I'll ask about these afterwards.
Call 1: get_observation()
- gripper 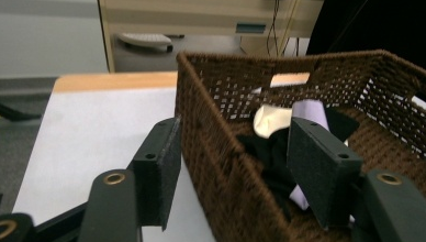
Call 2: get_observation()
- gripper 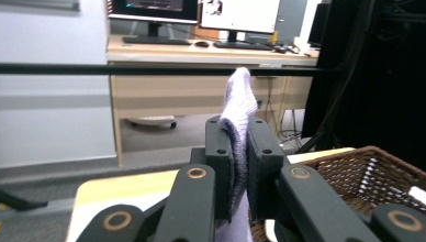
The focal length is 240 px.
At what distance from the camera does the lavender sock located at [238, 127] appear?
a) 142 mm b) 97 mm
b) 97 mm
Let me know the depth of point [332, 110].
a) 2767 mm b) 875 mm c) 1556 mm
c) 1556 mm
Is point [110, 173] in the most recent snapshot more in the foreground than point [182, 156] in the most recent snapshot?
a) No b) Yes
b) Yes
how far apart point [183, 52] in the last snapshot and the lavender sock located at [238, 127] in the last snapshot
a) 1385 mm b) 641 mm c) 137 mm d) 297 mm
a) 1385 mm
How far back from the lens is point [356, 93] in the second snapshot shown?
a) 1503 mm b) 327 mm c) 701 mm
a) 1503 mm
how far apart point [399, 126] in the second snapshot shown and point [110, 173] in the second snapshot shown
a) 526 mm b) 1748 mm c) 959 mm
b) 1748 mm
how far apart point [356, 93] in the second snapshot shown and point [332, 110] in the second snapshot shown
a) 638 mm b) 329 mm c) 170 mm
c) 170 mm
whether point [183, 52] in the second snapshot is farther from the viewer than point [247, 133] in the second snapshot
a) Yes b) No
a) Yes
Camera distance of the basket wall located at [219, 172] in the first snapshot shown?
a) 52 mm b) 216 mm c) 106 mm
b) 216 mm
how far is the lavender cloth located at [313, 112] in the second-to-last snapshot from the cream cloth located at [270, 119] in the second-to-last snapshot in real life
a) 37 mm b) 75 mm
b) 75 mm
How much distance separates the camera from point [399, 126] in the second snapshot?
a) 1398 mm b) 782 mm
a) 1398 mm
